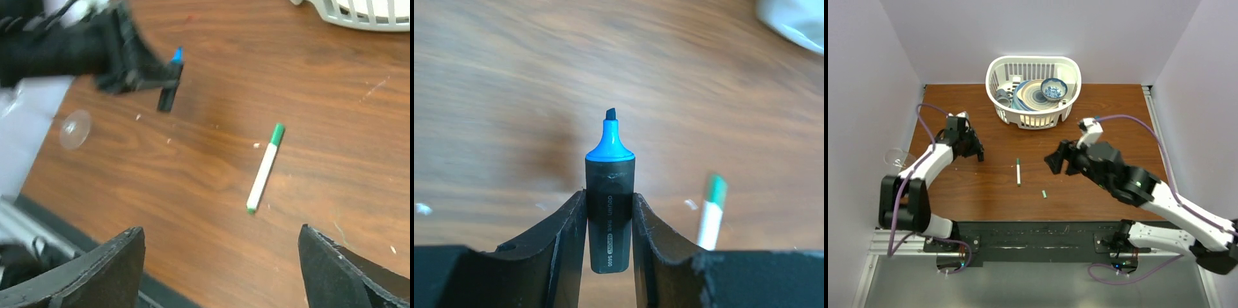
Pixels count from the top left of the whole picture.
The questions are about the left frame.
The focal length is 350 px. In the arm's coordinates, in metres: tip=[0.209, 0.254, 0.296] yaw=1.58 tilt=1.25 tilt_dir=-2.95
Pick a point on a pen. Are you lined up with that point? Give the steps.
Pen: at (264, 172)
Where the gripper would land if it went straight down: (339, 280)
Gap right in the image ~ -0.079 m
Gap up in the image ~ 0.140 m
Image right, in the arm's axes = (cos(yaw), sin(yaw)) = (cos(1.58), sin(1.58)) = (-0.009, 1.000)
Image up, in the arm's axes = (-sin(yaw), cos(yaw)) = (-1.000, -0.009)
Move = gap right * image right + gap up * image up = -0.079 * (-0.009, 1.000) + 0.140 * (-1.000, -0.009) = (-0.139, -0.080) m
Target = tip + move = (0.209, 0.254) + (-0.139, -0.080) = (0.070, 0.174) m
Length of the move = sqrt((-0.139)**2 + (-0.080)**2) = 0.160 m
Lined up (within 0.02 m)? 0.160 >= 0.02, so no
